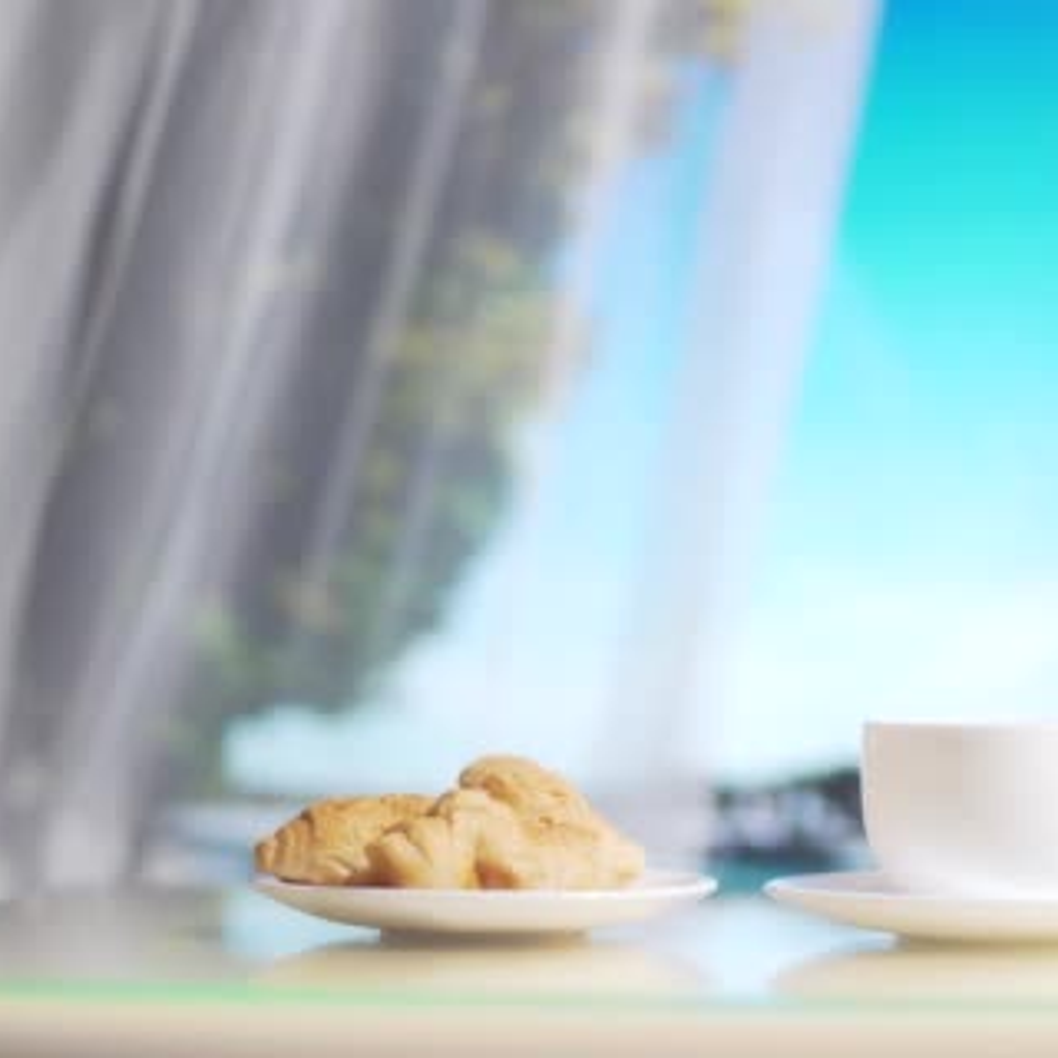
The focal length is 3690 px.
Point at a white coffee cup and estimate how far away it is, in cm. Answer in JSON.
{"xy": [1023, 805], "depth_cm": 120.6}
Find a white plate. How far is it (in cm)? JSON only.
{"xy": [494, 904], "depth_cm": 119.4}
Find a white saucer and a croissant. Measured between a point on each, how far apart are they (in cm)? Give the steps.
White saucer: pixel (1000, 910), depth ≈ 118.1 cm
Croissant: pixel (335, 838), depth ≈ 124.1 cm
Gap in the image plane ≈ 22.2 cm
Depth gap = 124.1 − 118.1 = 6.0 cm
Straight-line distance = √(gap in the image plane² + depth gap²) = √(22.2² + 6.0²) = 23.0 cm
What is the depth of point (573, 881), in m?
1.23
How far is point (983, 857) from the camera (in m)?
1.21
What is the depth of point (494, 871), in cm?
122.3
